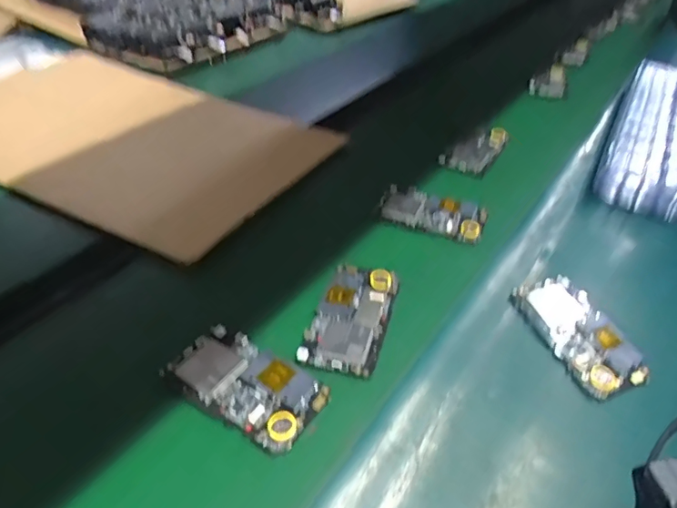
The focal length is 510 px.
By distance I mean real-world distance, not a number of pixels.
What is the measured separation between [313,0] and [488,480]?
104.8 centimetres

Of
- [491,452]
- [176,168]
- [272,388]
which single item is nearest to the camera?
[491,452]

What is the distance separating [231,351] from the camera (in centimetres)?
43.9

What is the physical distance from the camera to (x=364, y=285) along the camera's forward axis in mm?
495

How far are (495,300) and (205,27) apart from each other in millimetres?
734

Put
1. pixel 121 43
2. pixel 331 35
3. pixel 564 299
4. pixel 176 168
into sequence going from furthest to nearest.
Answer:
pixel 331 35
pixel 121 43
pixel 176 168
pixel 564 299

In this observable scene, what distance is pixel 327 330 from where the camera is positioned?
1.475ft

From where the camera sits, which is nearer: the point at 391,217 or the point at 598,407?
the point at 598,407

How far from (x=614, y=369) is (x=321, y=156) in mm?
465

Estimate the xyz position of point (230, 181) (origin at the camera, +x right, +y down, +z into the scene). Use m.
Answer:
(-0.140, -0.096, 0.717)

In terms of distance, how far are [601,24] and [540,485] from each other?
1.201 metres

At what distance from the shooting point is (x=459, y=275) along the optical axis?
20.49 inches

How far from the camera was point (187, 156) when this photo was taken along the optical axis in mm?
695

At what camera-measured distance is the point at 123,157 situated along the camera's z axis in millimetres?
660

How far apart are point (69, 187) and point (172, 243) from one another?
12.5cm

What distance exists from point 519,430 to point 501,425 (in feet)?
0.044

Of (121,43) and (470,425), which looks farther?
(121,43)

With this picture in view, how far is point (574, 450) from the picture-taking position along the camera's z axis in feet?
1.180

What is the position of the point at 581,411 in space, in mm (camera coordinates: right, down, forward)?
(194, 126, 385)

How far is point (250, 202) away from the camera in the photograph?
0.726 metres

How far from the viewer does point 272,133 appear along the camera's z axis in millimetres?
717

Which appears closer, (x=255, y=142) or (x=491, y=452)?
(x=491, y=452)

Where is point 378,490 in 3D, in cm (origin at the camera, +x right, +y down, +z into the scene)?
(2.8, 15.9, 33.9)
